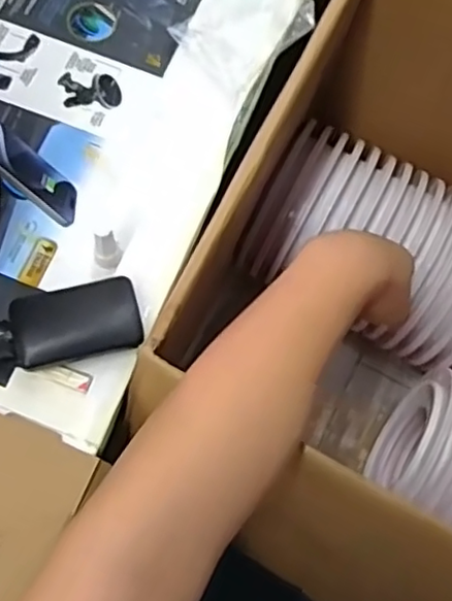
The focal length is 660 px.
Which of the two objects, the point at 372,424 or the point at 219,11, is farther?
the point at 372,424

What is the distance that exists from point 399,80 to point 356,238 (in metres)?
0.343

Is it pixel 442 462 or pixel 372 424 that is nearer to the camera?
pixel 442 462

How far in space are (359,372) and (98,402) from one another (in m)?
0.471

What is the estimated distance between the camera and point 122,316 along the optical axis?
47.6 centimetres

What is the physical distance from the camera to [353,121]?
0.757 meters

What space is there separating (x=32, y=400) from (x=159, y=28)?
34.5cm

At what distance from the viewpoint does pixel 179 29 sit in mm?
580

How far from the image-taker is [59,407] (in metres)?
0.459

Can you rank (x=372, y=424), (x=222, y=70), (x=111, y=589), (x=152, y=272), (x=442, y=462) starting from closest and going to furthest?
(x=111, y=589) < (x=152, y=272) < (x=222, y=70) < (x=442, y=462) < (x=372, y=424)

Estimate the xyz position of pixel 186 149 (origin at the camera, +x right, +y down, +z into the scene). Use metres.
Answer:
(-0.033, -0.122, 0.536)

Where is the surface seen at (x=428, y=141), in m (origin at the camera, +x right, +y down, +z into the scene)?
(0.223, -0.175, 0.750)

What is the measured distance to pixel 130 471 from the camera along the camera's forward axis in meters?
0.338

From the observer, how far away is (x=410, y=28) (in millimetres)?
677

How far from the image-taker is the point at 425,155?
759 mm

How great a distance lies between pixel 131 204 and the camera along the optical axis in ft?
1.702

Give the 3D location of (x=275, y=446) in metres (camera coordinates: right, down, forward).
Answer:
(0.027, 0.082, 0.366)

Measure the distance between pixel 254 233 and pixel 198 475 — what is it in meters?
0.414

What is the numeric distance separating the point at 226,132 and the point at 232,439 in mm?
291

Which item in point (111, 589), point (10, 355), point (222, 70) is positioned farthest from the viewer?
point (222, 70)

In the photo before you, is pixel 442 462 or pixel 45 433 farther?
pixel 442 462

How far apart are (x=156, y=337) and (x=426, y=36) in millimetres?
456

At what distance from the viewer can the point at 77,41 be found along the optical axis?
0.570 metres
